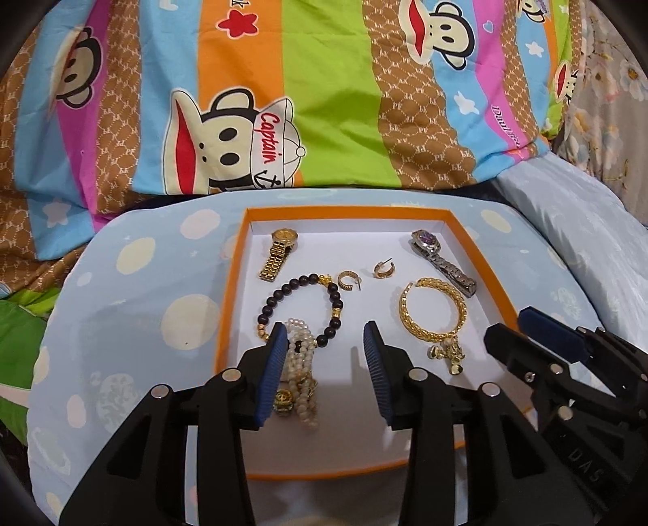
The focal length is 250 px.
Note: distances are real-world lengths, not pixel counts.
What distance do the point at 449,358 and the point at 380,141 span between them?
1.063ft

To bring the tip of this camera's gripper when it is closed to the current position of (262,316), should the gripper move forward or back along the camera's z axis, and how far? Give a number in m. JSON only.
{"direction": "forward", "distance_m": 0.035}

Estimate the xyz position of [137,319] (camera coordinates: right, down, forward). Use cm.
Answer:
(-15.3, 4.6, 15.9)

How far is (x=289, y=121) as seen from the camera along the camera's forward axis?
0.318 meters

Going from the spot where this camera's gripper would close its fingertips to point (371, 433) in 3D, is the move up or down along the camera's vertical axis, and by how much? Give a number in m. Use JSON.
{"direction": "down", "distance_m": 0.066}

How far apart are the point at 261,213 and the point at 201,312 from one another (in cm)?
10.2

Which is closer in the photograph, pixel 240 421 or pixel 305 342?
pixel 240 421

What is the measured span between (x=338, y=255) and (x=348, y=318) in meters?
0.064

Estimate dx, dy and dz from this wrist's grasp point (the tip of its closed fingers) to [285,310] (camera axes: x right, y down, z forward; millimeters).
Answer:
(-27, 0, 47)

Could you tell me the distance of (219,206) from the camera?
26.3cm

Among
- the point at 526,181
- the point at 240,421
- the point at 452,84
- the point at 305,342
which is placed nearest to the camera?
the point at 240,421

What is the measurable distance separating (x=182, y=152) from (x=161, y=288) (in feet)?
0.712

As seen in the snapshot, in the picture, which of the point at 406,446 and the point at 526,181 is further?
the point at 526,181

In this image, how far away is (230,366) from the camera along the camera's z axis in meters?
0.133

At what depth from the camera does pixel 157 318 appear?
163 millimetres

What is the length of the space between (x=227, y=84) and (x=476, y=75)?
0.508m

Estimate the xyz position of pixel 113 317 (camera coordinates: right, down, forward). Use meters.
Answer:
(-0.184, 0.048, 0.156)

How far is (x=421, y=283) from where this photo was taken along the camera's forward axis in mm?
197

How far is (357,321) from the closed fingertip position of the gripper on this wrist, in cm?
5.1

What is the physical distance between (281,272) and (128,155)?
0.336 meters

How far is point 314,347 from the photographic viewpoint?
5.83 inches

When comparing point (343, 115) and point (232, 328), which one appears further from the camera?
point (343, 115)

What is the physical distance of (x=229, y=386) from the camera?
6.8 centimetres

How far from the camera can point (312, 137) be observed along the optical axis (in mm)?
337

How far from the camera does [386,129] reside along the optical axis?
1.142ft

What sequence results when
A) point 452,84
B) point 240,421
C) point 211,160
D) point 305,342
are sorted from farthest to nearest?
1. point 452,84
2. point 211,160
3. point 305,342
4. point 240,421

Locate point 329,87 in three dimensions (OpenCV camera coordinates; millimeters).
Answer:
(8, -259, 302)
